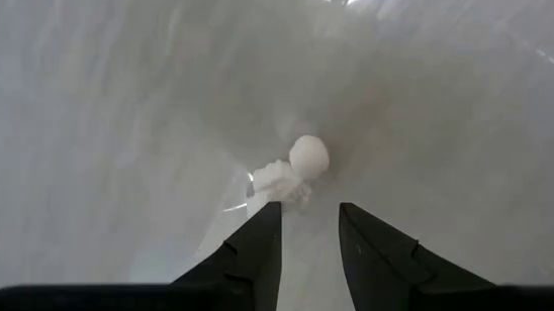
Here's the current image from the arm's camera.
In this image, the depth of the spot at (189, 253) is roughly 13.3 centimeters.
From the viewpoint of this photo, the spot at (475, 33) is 9.9 centimeters away.
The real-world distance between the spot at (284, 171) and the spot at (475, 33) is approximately 7.3 centimeters.
